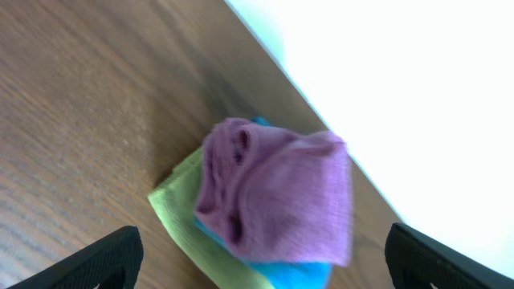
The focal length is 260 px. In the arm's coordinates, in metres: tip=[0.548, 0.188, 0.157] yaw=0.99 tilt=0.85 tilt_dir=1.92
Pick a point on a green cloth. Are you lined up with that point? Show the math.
Green cloth: pixel (172, 197)
Spot straight below the gripper: (155, 213)
Gap right in the image ~ 0.010 m
Gap up in the image ~ 0.012 m
Image right, in the arm's axes = (cos(yaw), sin(yaw)) = (cos(0.99), sin(0.99)) = (0.549, 0.836)
Image up, in the arm's axes = (-sin(yaw), cos(yaw)) = (-0.836, 0.549)
Move = gap right * image right + gap up * image up = 0.010 * (0.549, 0.836) + 0.012 * (-0.836, 0.549) = (-0.005, 0.015) m
Target = tip + move = (0.548, 0.188) + (-0.005, 0.015) = (0.543, 0.203) m
Distance to move = sqrt((-0.005)**2 + 0.015**2) = 0.016 m
Lined up (within 0.02 m)? 0.016 < 0.02, so yes
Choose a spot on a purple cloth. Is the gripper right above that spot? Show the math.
Purple cloth: pixel (274, 201)
Spot straight below the gripper: (155, 213)
Gap right in the image ~ 0.057 m
Gap up in the image ~ 0.011 m
Image right, in the arm's axes = (cos(yaw), sin(yaw)) = (cos(0.99), sin(0.99)) = (0.549, 0.836)
Image up, in the arm's axes = (-sin(yaw), cos(yaw)) = (-0.836, 0.549)
Move = gap right * image right + gap up * image up = 0.057 * (0.549, 0.836) + 0.011 * (-0.836, 0.549) = (0.022, 0.054) m
Target = tip + move = (0.548, 0.188) + (0.022, 0.054) = (0.570, 0.242) m
Distance to move = sqrt(0.022**2 + 0.054**2) = 0.058 m
Lined up (within 0.02 m)? 0.058 >= 0.02, so no
